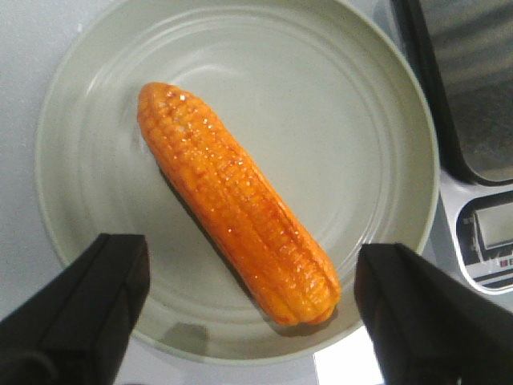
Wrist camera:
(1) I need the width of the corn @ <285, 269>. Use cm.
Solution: Roughly 3.6 cm.
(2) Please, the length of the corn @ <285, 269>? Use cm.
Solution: 13.5 cm end to end.
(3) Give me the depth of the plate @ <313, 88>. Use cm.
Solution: Around 22.8 cm.
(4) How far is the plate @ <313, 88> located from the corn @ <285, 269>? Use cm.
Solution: Around 10.9 cm, point to point.
